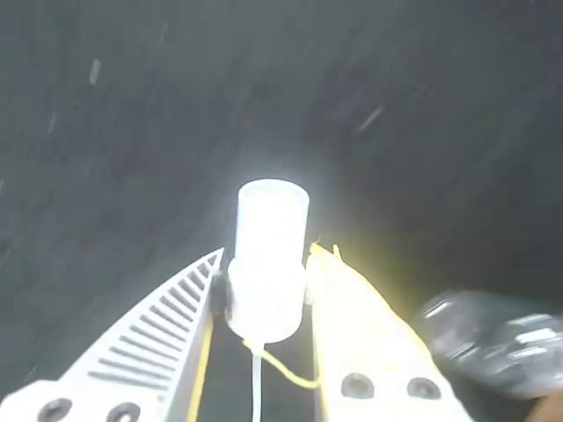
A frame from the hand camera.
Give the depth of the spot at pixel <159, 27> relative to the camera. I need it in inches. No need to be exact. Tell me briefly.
Around 12 inches.
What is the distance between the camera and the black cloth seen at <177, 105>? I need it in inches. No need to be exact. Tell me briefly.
That's 12 inches.
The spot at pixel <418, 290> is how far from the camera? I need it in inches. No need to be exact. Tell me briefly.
Close to 11 inches.
